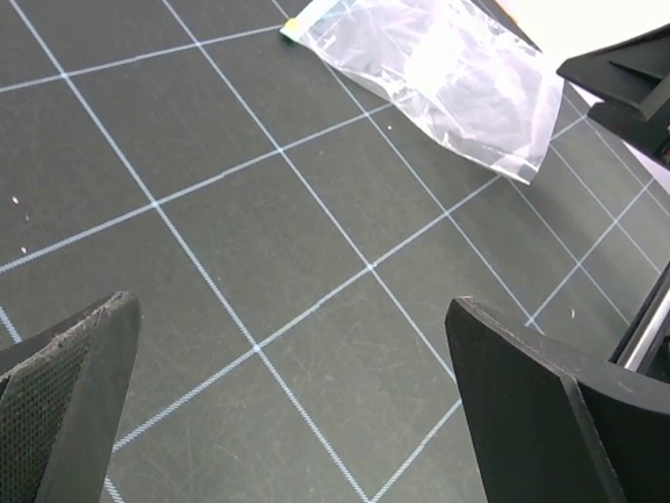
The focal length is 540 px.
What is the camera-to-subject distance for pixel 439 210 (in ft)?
1.463

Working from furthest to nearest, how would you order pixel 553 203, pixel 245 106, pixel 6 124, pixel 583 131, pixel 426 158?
pixel 583 131 → pixel 553 203 → pixel 426 158 → pixel 245 106 → pixel 6 124

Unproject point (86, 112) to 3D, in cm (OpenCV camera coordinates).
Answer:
(-15.9, -8.9, 33.1)

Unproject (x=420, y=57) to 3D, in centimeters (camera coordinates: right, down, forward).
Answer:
(8.6, -19.7, 54.4)

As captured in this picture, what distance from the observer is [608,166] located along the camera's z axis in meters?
0.618

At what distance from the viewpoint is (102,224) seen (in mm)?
301

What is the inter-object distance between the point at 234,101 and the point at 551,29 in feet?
1.650

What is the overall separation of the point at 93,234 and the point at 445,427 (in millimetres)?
247

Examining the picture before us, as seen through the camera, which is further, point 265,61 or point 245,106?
point 265,61

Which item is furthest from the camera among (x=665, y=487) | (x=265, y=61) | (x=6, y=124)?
(x=265, y=61)

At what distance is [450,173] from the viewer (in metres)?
0.475

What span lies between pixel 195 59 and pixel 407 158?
190 millimetres

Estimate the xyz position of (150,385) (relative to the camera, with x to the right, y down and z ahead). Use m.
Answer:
(-0.096, 0.070, 0.273)

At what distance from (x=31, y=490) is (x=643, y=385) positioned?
102 mm

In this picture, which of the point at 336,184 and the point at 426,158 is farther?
the point at 426,158

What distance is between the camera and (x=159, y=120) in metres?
0.355

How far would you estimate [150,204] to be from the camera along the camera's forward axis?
0.322 m

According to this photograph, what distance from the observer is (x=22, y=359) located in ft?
0.304

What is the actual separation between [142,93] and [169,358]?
188 mm

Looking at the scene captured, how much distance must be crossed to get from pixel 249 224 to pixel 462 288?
174 mm

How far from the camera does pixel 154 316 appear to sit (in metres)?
0.291

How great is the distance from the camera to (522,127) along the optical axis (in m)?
0.572
